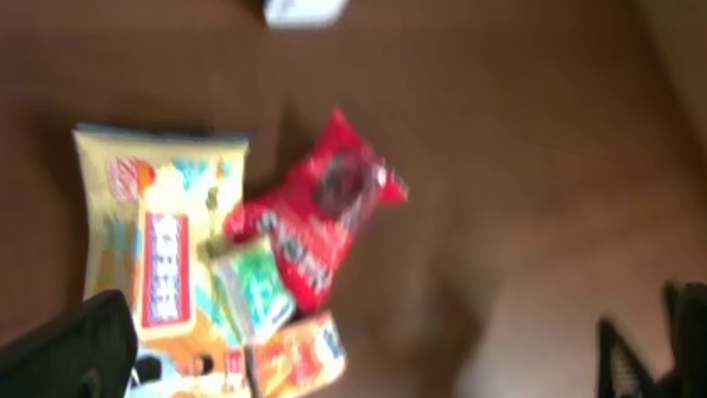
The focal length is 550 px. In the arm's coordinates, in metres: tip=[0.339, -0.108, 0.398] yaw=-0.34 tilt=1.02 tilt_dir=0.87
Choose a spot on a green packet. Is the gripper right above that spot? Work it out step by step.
Green packet: at (261, 302)
Spot straight below the gripper: (131, 374)
Error right in the picture ~ 0.078 m
Error up in the picture ~ 0.054 m
Picture right, in the arm's axes = (cos(yaw), sin(yaw)) = (cos(-0.34), sin(-0.34)) = (0.943, -0.333)
Picture up, in the arm's axes = (-sin(yaw), cos(yaw)) = (0.333, 0.943)
Move = error right * picture right + error up * picture up = 0.078 * (0.943, -0.333) + 0.054 * (0.333, 0.943) = (0.092, 0.025) m
Target = tip + move = (0.339, -0.108) + (0.092, 0.025) = (0.431, -0.083) m
Length of the move = sqrt(0.092**2 + 0.025**2) = 0.095 m
Lined up (within 0.02 m)? 0.095 >= 0.02, so no
